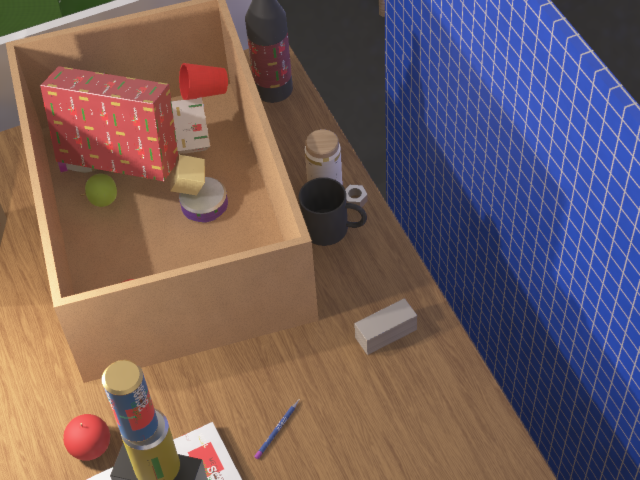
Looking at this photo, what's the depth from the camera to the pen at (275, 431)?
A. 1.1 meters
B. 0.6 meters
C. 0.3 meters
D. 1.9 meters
D
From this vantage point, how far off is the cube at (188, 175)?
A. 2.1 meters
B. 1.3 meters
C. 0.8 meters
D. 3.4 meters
A
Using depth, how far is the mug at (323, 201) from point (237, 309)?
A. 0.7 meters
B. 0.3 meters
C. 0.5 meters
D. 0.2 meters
B
